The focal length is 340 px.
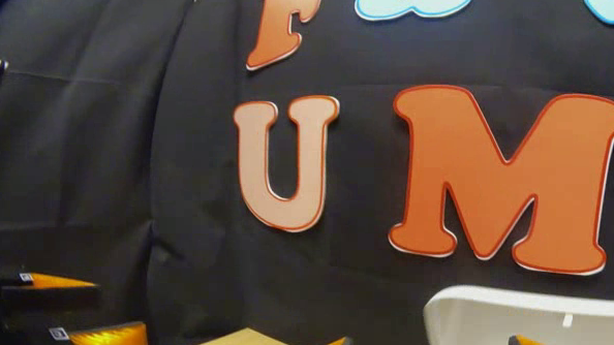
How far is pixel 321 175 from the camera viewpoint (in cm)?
63.4

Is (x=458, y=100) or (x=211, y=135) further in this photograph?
(x=211, y=135)

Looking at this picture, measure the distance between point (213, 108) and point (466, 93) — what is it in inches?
23.33

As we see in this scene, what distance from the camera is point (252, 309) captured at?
2.586 ft

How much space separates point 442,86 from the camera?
48.8cm

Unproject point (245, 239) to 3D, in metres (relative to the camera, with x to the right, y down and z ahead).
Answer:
(-0.157, 0.175, 0.785)

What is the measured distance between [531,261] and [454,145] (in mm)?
241

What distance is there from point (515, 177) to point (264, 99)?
1.859 ft

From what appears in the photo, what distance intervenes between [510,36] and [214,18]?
75.5 cm

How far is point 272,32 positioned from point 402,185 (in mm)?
545

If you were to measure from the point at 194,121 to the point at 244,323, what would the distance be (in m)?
0.592

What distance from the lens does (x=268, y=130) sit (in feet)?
2.414

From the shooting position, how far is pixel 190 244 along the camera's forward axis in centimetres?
79.2

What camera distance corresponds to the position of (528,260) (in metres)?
0.392

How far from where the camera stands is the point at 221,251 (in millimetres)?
793

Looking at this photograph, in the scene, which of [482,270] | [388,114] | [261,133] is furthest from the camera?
[261,133]

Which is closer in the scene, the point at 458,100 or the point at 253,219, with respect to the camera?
the point at 458,100

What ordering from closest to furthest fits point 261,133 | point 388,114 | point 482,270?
point 482,270
point 388,114
point 261,133

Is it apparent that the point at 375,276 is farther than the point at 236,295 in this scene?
No

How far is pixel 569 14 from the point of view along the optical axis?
0.359 m

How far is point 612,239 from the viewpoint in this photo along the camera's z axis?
0.315m

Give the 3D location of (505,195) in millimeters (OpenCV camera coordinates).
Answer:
(287, 36, 417)

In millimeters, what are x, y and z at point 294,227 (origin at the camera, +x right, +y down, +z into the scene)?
(-30, 127, 680)
